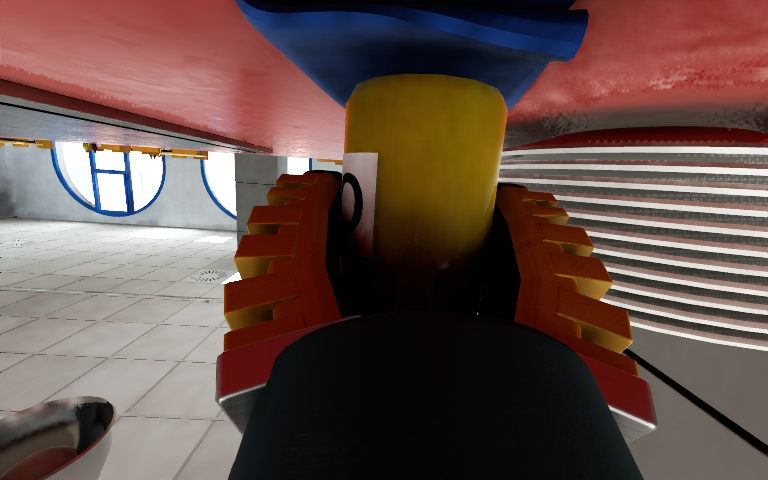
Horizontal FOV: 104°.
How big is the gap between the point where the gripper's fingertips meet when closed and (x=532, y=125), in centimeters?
19.6

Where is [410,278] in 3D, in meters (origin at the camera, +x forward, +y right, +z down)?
(0.086, 0.008, 0.011)

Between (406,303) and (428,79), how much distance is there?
60 mm

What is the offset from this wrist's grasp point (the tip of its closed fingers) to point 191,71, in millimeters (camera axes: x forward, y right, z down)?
(49, -116, -87)

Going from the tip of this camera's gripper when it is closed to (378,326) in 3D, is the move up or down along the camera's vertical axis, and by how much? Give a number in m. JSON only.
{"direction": "down", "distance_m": 0.019}

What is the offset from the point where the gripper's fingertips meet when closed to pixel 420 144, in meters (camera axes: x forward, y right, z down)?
(-0.039, -0.001, -0.019)

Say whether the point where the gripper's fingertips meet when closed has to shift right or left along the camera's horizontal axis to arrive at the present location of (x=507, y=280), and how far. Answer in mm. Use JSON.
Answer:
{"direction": "right", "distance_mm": 22}

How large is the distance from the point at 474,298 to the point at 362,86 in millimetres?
72

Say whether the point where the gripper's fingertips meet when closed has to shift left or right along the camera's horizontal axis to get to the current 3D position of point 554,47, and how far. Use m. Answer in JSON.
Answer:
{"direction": "right", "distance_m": 0.029}

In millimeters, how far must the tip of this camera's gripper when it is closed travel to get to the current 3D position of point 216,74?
144

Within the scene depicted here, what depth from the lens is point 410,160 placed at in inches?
3.16

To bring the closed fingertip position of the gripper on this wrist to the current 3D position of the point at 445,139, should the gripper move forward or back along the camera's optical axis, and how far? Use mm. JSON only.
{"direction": "back", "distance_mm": 39}

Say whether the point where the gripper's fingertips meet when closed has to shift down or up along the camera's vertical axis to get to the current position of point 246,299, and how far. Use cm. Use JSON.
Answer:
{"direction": "down", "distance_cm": 1.9}

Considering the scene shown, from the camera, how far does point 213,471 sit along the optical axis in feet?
5.466

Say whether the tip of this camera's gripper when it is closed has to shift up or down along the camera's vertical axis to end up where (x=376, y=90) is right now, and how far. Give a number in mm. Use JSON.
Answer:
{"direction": "up", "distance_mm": 34}

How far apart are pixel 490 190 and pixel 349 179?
42 mm

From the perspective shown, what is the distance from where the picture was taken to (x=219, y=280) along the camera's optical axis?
4.451 metres

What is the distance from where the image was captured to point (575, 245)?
8.7 centimetres

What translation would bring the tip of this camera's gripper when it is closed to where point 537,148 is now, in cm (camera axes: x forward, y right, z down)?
(10.2, 10.0, -6.0)

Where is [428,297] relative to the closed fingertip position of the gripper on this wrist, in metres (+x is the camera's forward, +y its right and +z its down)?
(-0.030, 0.002, 0.022)
